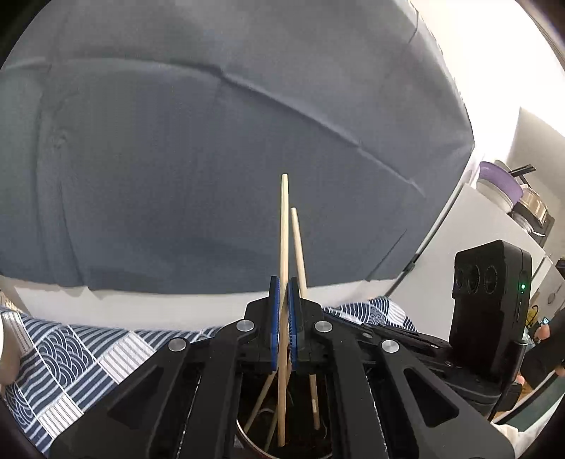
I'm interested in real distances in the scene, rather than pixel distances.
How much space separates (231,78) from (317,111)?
0.358 feet

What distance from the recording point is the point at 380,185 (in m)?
0.367

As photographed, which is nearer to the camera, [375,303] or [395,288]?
[375,303]

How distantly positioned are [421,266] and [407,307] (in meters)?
0.182

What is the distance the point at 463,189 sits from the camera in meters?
0.621

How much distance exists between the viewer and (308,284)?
0.466 meters

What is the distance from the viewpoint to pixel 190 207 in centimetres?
23.6

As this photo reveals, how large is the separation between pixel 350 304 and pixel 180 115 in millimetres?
529

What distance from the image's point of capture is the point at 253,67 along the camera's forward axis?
0.169 meters

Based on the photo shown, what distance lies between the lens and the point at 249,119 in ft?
0.668

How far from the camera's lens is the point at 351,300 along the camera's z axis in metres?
0.543

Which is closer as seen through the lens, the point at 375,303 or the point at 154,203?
the point at 154,203

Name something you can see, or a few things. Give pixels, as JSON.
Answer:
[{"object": "dark round holder", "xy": [247, 436]}]

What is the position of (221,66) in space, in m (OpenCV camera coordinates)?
(-0.056, -0.154, 0.157)

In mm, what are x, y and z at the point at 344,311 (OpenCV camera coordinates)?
(147, 187, 466)

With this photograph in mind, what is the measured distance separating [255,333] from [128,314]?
0.296 metres

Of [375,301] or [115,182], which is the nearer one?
[115,182]

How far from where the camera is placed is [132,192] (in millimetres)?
190
